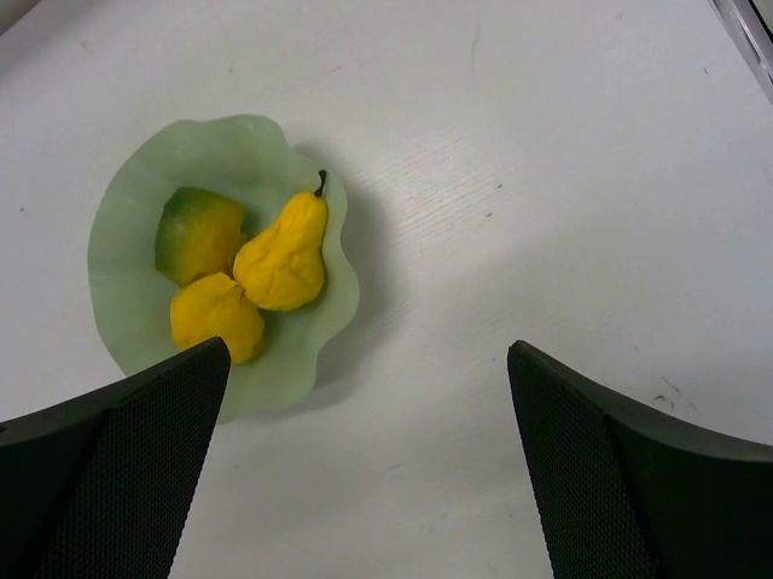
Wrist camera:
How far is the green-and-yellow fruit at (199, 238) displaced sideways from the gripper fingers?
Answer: left 13.5 centimeters
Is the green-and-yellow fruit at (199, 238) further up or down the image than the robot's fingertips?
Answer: up
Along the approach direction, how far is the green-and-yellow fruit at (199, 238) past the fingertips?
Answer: 17.5 centimeters
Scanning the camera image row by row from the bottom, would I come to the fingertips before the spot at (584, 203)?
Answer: yes
